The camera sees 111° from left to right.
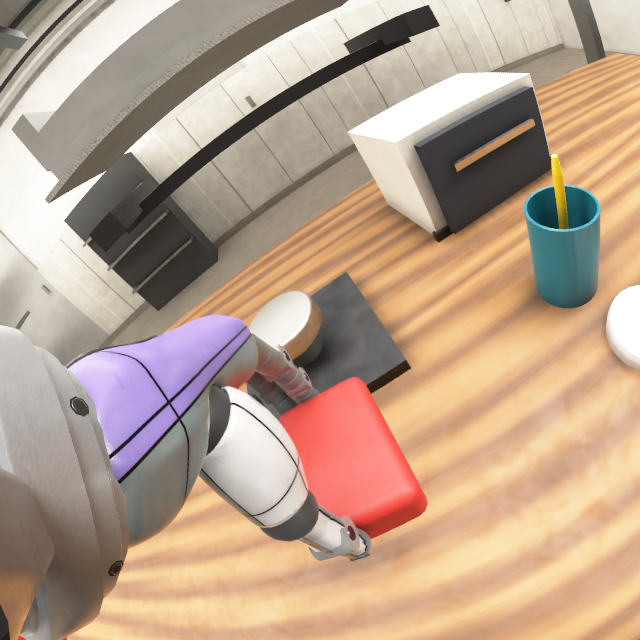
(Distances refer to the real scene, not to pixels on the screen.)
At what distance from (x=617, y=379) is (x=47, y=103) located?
468.1 centimetres

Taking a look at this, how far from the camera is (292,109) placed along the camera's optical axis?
10.344 ft

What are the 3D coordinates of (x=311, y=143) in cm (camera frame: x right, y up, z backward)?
(-9.8, 204.1, -343.9)

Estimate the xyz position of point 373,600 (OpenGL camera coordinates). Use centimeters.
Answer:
(4.5, -23.4, -20.2)

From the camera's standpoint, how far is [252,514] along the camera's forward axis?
87mm

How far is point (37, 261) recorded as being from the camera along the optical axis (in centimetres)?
324.3

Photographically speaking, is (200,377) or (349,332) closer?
(200,377)

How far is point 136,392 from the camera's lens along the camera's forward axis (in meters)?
0.060

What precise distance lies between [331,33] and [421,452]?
409.1 centimetres

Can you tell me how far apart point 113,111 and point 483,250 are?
6.133 feet

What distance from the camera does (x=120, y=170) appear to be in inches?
104.57

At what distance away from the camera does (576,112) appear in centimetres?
45.8

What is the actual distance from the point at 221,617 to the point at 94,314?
15.691ft

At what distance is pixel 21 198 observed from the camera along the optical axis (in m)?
2.728

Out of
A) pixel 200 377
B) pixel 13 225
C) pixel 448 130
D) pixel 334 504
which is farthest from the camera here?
pixel 13 225

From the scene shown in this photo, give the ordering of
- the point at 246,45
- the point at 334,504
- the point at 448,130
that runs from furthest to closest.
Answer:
the point at 246,45 → the point at 448,130 → the point at 334,504

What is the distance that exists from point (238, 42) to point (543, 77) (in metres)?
3.622

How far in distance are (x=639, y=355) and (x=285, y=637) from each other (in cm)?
40.4

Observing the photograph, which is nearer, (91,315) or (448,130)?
(448,130)

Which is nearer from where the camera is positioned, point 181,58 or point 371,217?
point 371,217

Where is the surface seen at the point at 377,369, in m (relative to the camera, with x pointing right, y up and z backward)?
(0.061, -0.052, -0.343)

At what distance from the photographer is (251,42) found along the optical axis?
1.580 meters

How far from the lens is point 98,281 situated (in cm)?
365.7
